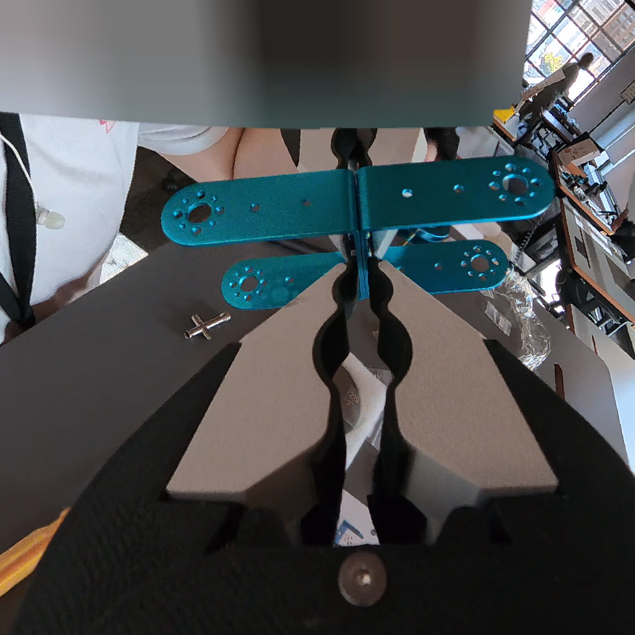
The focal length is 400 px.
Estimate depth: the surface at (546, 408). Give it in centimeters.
Roughly 7.3 centimeters from the viewpoint.
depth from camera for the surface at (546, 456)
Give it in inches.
It's roughly 2.6 inches from the lens.
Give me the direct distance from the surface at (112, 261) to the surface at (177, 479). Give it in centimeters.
Best guess: 182.6 centimeters.
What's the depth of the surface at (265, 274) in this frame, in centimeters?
It's roughly 17.0 centimeters from the lens.
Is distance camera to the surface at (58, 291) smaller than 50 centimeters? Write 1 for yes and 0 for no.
1
